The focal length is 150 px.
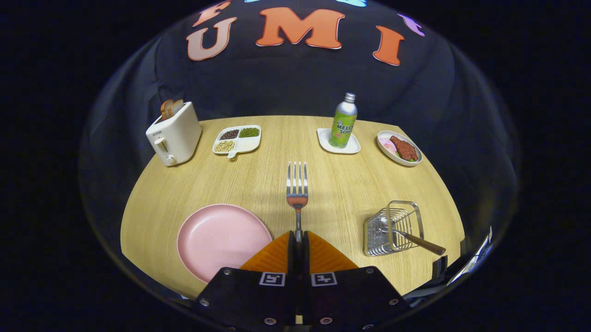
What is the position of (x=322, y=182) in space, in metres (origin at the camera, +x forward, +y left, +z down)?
(0.378, -0.058, 0.029)

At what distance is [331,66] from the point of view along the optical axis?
48.2 centimetres

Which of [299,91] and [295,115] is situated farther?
[295,115]

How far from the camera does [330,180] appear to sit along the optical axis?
15.09 inches

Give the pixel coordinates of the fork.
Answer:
(297, 191)

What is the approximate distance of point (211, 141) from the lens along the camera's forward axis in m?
0.487

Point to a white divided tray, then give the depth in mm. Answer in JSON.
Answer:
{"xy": [245, 144], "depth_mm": 459}

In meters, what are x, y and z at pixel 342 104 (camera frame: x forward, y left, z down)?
(0.368, -0.119, -0.213)

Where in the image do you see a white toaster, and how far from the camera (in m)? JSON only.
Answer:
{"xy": [176, 133], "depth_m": 0.316}

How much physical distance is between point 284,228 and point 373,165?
12.95 inches

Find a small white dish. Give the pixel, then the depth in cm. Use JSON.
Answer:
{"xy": [323, 138], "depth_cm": 50.5}

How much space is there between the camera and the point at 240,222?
27.7cm

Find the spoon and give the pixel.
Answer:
(418, 242)

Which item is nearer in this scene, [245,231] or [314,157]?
[245,231]

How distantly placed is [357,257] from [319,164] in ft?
0.957

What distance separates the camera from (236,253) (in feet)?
0.759

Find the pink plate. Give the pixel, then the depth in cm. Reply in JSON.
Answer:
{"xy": [222, 240], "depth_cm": 24.7}

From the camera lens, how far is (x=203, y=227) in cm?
25.6

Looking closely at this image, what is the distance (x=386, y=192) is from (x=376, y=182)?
1.82 inches

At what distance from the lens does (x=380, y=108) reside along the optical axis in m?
0.634

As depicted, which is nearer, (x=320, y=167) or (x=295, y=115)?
(x=320, y=167)

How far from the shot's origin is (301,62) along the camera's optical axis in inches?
18.86

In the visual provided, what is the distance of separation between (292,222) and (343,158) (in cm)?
26.5
